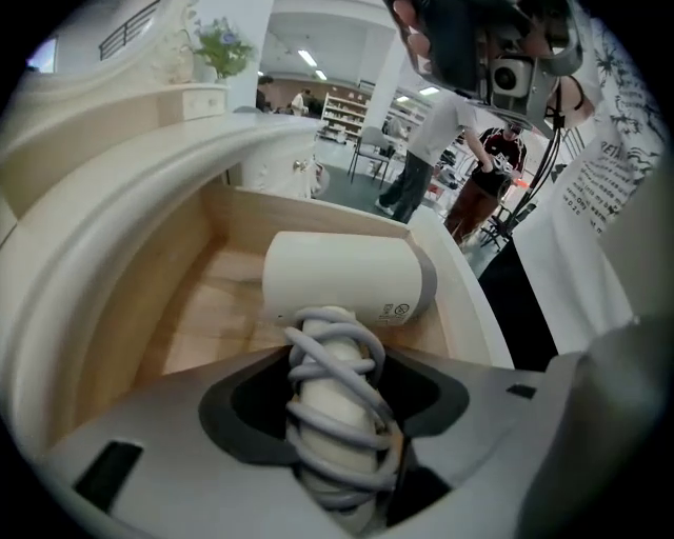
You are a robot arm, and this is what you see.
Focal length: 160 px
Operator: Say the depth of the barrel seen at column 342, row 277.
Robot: About 3.2 in
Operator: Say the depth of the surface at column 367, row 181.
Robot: About 93.2 in
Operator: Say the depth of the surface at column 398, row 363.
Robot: About 2.5 in
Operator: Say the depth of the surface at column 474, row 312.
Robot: About 3.5 in
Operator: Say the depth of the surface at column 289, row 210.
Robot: About 6.4 in
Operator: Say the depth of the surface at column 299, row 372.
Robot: About 2.6 in
